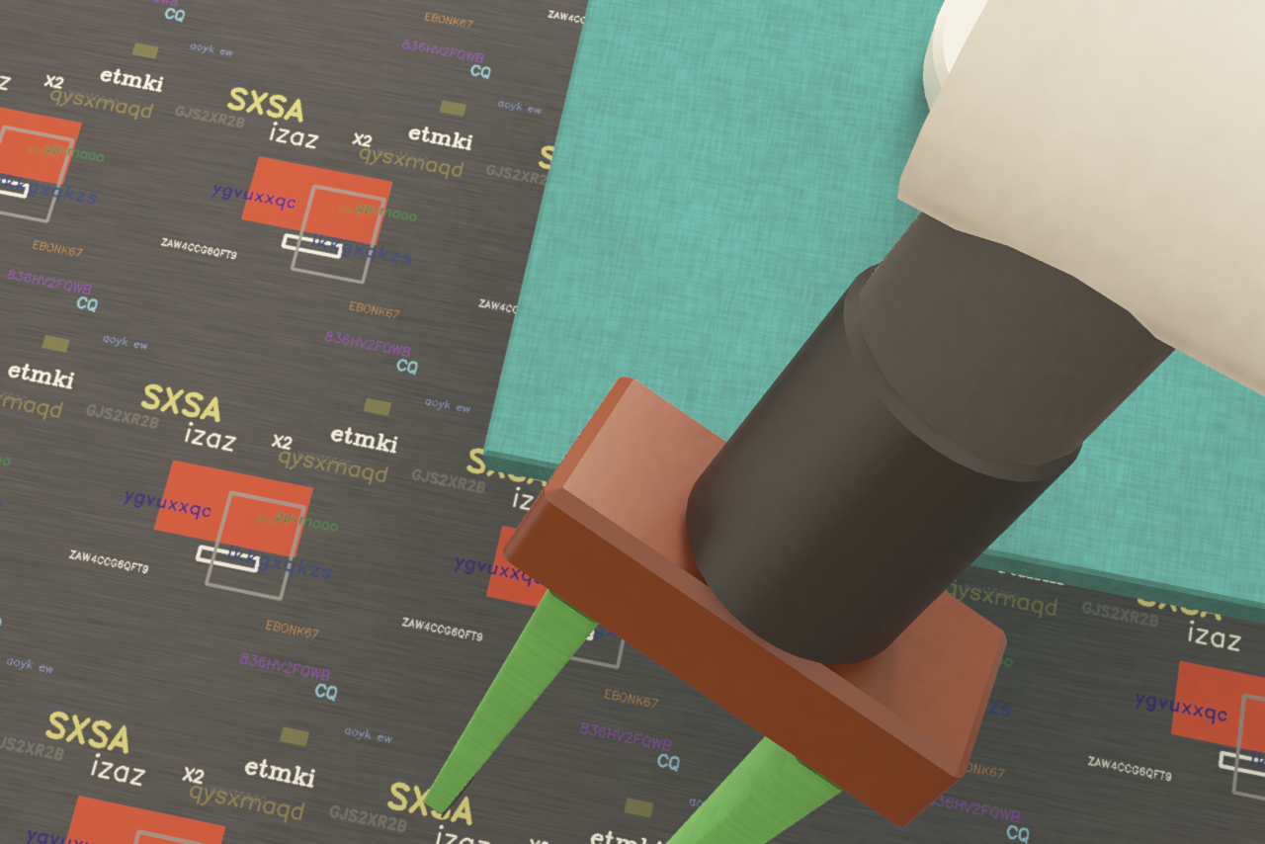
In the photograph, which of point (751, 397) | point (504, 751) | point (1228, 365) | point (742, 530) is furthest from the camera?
point (504, 751)

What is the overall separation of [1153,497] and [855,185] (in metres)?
0.188

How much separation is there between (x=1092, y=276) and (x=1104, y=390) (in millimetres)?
34

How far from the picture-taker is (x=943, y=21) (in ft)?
2.671

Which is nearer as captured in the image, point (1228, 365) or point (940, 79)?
point (1228, 365)

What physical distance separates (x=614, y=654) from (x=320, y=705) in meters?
0.263

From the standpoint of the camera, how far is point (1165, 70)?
0.314 m

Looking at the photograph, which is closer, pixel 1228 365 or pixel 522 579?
pixel 1228 365

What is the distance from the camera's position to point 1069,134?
0.321 metres

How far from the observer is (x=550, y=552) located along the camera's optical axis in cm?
43.8

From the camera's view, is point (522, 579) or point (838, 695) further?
point (522, 579)

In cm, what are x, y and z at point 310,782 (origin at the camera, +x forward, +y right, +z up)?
(162.8, -28.1, -31.5)

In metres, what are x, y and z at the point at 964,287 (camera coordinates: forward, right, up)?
(0.358, 0.064, 0.026)

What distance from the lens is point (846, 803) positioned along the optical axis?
63.93 inches

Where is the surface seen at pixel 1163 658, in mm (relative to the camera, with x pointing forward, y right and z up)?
(1660, 474, -211)

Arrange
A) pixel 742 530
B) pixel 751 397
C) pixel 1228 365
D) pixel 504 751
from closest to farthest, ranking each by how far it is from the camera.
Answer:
pixel 1228 365, pixel 742 530, pixel 751 397, pixel 504 751

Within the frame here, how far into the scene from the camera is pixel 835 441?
15.28 inches

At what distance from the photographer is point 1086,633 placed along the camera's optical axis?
1666mm

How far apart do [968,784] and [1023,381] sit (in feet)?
4.352

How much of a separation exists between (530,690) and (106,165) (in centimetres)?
142.6

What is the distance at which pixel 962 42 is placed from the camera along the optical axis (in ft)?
2.658

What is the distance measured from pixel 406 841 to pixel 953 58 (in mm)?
1017

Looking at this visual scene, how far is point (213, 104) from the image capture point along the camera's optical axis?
181.0 centimetres
